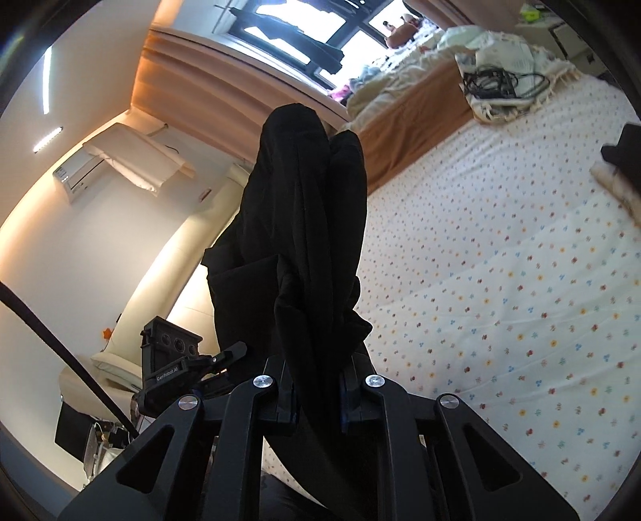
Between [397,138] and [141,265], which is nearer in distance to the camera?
[397,138]

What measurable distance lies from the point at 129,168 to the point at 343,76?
71.56 inches

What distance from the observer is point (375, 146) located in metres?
0.80

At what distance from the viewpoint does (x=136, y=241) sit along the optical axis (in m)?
1.34

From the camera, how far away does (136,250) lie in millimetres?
1331

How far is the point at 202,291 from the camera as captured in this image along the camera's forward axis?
4.730 ft

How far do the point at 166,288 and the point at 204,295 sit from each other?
0.814 ft

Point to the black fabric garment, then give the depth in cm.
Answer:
(308,224), 9.6 cm

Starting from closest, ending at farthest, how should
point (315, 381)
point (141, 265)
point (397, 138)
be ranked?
point (315, 381) < point (397, 138) < point (141, 265)

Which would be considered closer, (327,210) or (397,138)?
(327,210)

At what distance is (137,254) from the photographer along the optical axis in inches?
52.28

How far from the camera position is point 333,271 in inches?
3.87

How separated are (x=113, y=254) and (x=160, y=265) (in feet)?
1.12

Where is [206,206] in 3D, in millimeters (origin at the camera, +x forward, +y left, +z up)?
(1744, 843, 489)

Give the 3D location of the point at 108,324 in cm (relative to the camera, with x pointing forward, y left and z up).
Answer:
(105.5, 118.7, -29.6)

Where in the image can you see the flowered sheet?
(500, 280)

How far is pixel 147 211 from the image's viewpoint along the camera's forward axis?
4.803 ft

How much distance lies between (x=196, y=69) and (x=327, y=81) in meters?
1.02

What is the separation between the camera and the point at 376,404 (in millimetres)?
75
